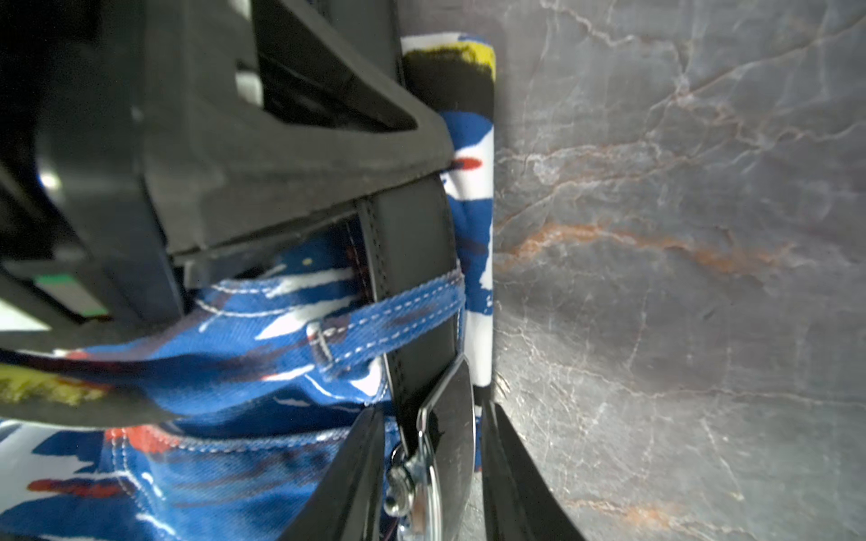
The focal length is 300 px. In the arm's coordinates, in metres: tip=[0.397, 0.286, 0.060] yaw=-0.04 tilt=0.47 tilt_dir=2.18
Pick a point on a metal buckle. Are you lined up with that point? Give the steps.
Metal buckle: at (450, 450)
Where the gripper would land: (429, 439)
Error right in the image ≈ 0.005 m
Error up in the image ≈ -0.007 m
Image right, in the arm's axes = (cos(yaw), sin(yaw)) = (cos(-0.04), sin(-0.04)) = (0.999, -0.040)
Image up, in the arm's axes = (-sin(yaw), cos(yaw)) = (0.040, 0.999)
Move = error right * image right + error up * image up = 0.005 * (0.999, -0.040) + (-0.007) * (0.040, 0.999) = (0.005, -0.007) m
Goal = tip + move = (0.397, 0.286) + (0.005, -0.007) = (0.402, 0.279) m
Length of the move = sqrt(0.005^2 + (-0.007)^2) = 0.009 m
Lined up (within 0.02 m)? 0.009 < 0.02, so yes
